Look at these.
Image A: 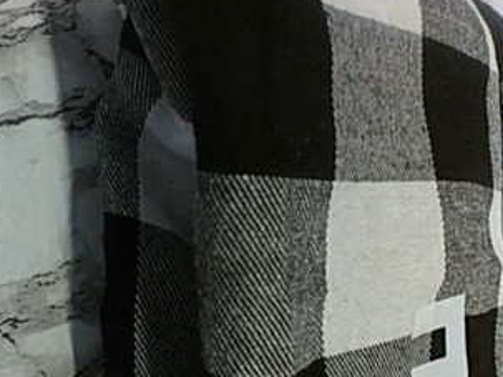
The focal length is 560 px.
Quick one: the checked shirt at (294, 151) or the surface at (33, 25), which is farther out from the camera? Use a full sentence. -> Between the surface at (33, 25) and the checked shirt at (294, 151), the more distant from the lens is the surface at (33, 25).
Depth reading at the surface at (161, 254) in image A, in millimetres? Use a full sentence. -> The estimated depth of the surface at (161, 254) in image A from the camera is 105 mm.
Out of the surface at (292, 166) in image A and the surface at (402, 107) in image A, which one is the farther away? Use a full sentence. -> Measured from the camera, the farther of the surface at (292, 166) in image A and the surface at (402, 107) in image A is the surface at (402, 107) in image A.
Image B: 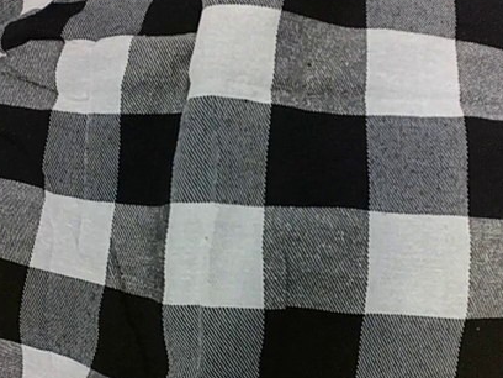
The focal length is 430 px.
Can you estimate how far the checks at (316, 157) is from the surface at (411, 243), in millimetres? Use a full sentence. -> Going straight from the surface at (411, 243) to the checks at (316, 157) covers 48 mm.
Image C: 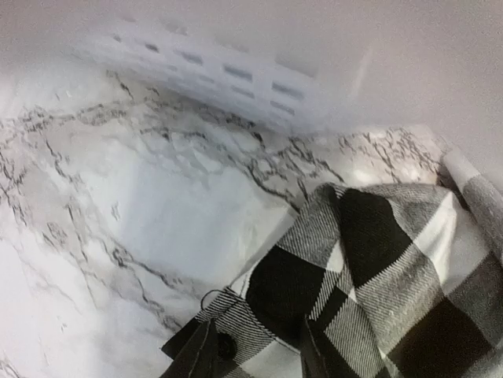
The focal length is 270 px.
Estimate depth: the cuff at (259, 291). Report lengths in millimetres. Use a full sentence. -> The estimated depth of the cuff at (259, 291) from the camera is 97 mm.
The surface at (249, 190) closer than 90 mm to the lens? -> No.
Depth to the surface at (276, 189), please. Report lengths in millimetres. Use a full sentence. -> Relative to the camera, the surface at (276, 189) sits at a depth of 111 mm.
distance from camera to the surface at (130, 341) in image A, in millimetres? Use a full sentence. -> The surface at (130, 341) in image A sits 106 mm from the camera.
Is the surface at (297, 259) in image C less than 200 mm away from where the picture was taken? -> Yes.
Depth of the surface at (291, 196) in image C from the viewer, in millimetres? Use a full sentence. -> The surface at (291, 196) in image C is at a depth of 111 mm.
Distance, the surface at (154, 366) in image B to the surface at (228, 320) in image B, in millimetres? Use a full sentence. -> Going straight from the surface at (154, 366) in image B to the surface at (228, 320) in image B covers 38 mm.
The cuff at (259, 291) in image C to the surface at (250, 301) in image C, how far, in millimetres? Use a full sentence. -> A straight line from the cuff at (259, 291) in image C to the surface at (250, 301) in image C would be 5 mm long.
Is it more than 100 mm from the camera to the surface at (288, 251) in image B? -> Yes.
